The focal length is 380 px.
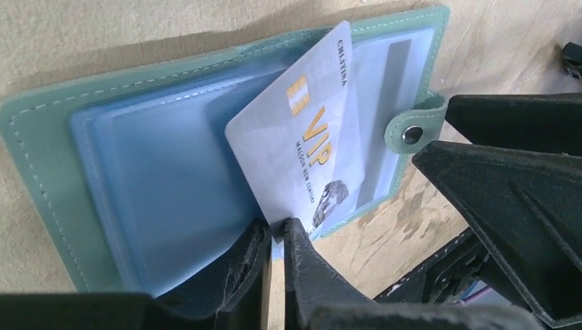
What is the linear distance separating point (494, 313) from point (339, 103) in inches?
4.24

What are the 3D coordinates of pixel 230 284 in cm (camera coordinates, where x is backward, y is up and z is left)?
(-8.3, -2.6, 1.3)

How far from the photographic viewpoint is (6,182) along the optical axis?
0.09m

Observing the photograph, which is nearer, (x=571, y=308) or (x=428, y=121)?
(x=571, y=308)

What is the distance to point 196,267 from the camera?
0.461 feet

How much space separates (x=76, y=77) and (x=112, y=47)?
0.035 feet

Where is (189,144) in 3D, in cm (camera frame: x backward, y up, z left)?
(-11.2, 0.6, 2.9)

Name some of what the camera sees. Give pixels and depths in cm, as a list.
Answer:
- silver VIP card (306, 136): 12.8 cm
- card holder (39, 136): 9.0 cm

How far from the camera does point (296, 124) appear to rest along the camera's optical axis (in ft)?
0.40

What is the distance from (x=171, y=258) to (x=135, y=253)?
0.53 inches

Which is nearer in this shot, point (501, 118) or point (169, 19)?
point (169, 19)

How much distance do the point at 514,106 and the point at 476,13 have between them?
4.9cm

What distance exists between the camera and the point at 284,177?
130 millimetres

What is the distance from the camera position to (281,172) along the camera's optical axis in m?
0.13

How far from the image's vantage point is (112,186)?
4.14 inches

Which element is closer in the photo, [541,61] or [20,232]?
[20,232]

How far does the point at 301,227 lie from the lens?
0.13 metres

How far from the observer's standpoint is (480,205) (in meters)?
0.15
